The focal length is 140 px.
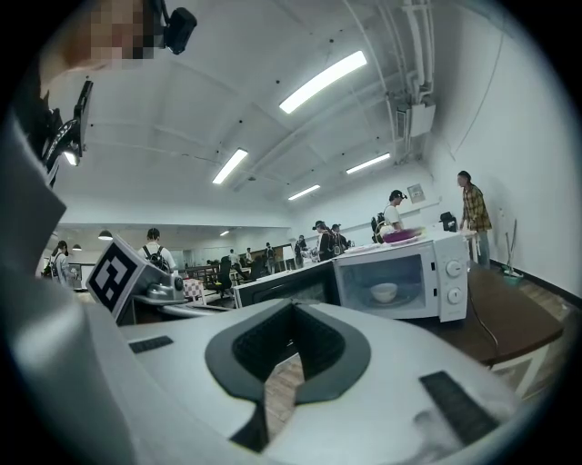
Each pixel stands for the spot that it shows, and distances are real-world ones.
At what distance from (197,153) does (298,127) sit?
2.409 meters

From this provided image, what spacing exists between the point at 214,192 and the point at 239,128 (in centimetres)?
229.2

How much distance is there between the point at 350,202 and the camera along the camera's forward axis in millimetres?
4481

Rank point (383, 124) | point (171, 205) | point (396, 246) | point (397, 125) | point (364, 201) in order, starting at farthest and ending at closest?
1. point (364, 201)
2. point (171, 205)
3. point (383, 124)
4. point (397, 125)
5. point (396, 246)

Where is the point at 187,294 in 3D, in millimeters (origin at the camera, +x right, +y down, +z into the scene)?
(-1942, 1193, 2072)

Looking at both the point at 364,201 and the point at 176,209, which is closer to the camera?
the point at 176,209

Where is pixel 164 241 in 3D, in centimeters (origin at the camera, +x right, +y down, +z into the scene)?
(-408.1, 32.4, 345.7)

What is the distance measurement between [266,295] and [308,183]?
15.638ft

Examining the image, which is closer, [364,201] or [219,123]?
[219,123]

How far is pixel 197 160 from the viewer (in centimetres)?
278.0

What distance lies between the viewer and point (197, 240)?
4.054 meters

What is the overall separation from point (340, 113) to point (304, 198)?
136.09 inches

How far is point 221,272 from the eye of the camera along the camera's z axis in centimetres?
324.8

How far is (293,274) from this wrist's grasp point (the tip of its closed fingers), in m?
0.285

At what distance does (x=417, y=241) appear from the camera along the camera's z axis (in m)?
0.323

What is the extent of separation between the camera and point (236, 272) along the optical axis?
3.405 meters

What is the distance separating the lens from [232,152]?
289.8 cm

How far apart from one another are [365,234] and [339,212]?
3.862ft

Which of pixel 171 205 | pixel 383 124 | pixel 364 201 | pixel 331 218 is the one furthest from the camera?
pixel 331 218

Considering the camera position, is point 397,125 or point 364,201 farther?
point 364,201

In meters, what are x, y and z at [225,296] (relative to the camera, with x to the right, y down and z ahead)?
(-1.747, 1.722, 3.199)

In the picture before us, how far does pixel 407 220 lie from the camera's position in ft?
11.354

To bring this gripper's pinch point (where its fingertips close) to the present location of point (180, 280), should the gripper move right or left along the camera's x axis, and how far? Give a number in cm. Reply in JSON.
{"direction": "left", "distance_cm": 13.4}

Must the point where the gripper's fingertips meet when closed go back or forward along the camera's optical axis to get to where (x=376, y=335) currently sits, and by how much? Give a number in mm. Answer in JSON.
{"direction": "back", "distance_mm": 59}

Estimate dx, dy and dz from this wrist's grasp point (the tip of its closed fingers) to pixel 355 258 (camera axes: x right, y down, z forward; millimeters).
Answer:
(226, 42, 338)

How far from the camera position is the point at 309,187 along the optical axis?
4537 mm

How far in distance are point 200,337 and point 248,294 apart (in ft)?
0.913
